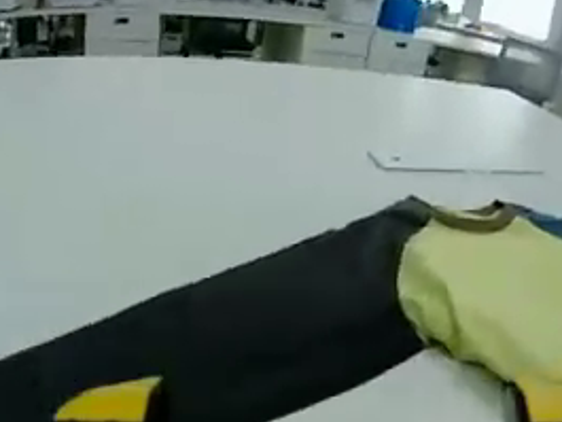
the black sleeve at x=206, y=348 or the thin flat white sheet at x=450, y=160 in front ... the black sleeve
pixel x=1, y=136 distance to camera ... 51 cm
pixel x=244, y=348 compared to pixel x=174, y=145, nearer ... pixel x=244, y=348
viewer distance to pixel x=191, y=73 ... 86 cm
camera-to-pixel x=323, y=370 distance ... 26 cm
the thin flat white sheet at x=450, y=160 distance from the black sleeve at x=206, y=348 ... 48 cm
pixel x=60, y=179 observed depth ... 43 cm
